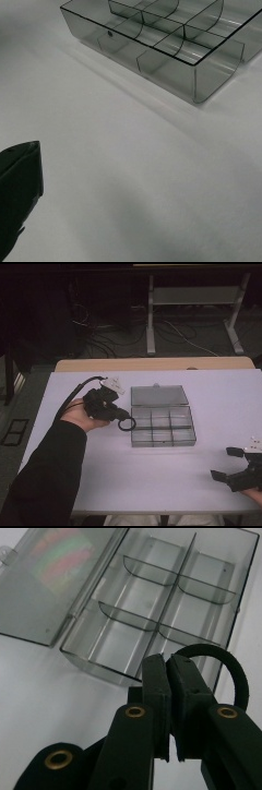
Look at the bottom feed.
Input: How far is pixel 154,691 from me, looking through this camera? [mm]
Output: 81 mm
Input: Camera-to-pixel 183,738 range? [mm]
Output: 79 mm
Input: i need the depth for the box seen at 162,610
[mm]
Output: 240 mm
